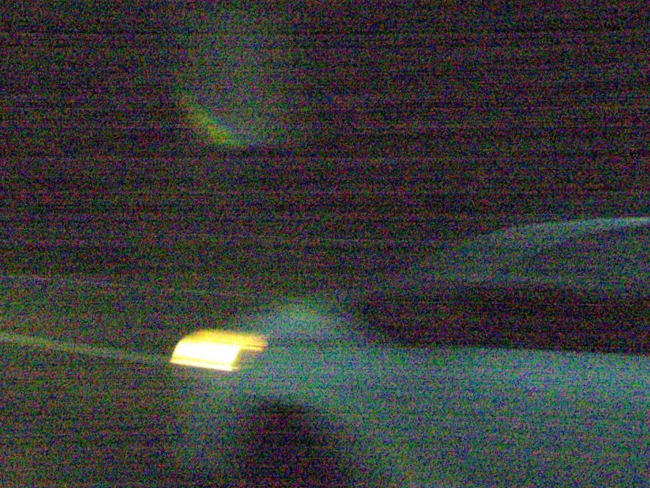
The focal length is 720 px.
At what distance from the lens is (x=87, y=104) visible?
1834 centimetres

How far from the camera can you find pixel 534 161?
13.7 meters

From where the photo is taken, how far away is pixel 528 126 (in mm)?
13791

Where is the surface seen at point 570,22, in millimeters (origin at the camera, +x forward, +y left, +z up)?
(13213, -4346, 3832)

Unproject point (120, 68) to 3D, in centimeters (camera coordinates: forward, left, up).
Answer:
(1796, 530, 435)

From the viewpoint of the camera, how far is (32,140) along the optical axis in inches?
755

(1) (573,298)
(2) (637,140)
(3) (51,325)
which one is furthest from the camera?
(2) (637,140)

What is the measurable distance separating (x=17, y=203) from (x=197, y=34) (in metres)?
10.00

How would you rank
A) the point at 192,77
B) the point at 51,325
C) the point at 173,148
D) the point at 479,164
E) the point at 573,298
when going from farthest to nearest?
the point at 173,148 > the point at 479,164 > the point at 192,77 > the point at 51,325 > the point at 573,298

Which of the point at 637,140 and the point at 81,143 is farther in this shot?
the point at 81,143

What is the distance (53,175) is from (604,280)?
57.2 ft

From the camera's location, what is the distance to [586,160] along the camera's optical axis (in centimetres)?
1332

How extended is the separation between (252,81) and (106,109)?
263 inches

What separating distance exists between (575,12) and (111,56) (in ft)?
36.7

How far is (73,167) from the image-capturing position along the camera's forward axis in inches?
721

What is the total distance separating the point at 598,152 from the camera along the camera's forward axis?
13035 millimetres

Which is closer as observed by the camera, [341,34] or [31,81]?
[341,34]

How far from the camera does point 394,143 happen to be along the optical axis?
14.5 metres

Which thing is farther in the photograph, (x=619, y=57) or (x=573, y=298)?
(x=619, y=57)

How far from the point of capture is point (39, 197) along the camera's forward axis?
1831 centimetres

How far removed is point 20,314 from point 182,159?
8.87 metres

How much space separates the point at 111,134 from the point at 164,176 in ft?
7.43

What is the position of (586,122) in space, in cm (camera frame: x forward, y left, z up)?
(1347, -465, 214)
